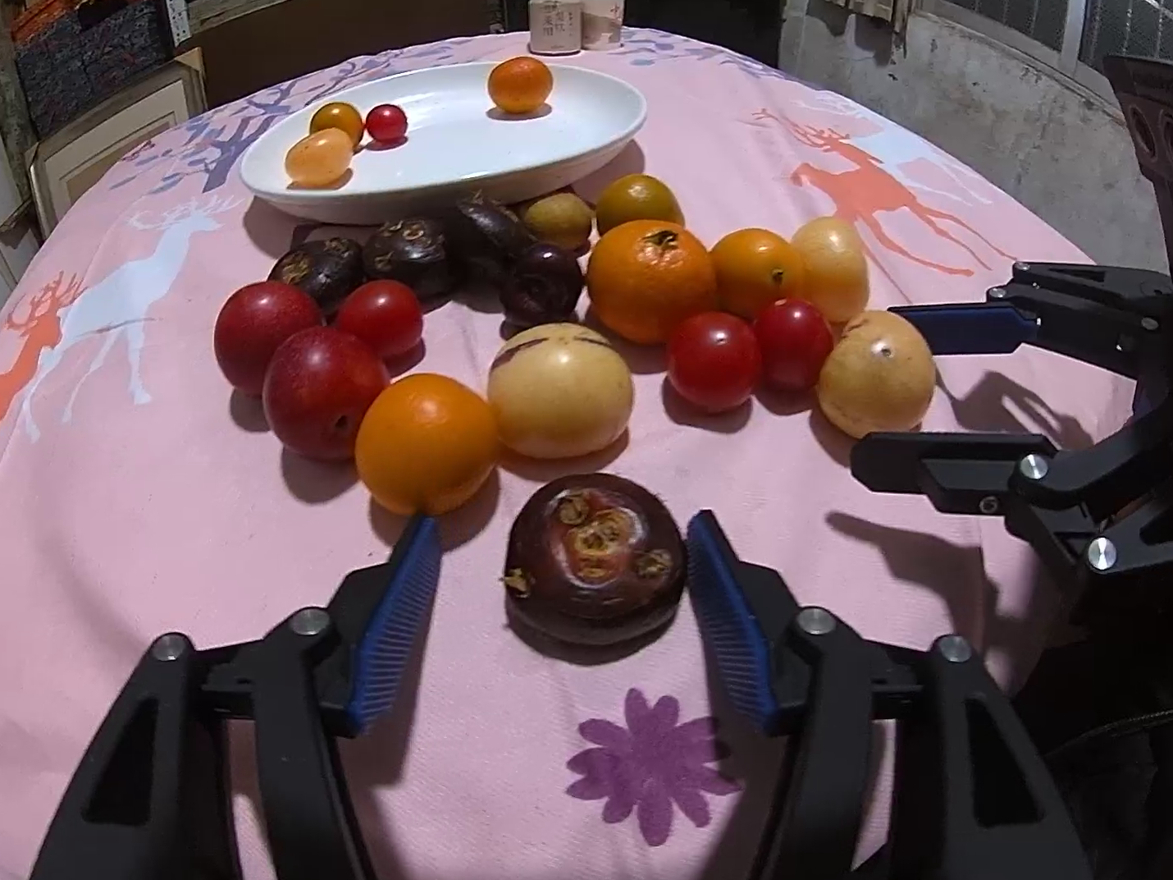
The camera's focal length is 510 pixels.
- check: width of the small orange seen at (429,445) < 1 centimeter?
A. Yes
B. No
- B
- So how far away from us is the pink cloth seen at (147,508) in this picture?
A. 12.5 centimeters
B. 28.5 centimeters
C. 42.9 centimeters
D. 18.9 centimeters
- A
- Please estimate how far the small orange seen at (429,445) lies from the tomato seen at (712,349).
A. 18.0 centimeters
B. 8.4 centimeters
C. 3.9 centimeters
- B
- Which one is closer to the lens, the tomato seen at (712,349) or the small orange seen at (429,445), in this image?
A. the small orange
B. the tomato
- A
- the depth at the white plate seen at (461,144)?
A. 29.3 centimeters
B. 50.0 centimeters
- A
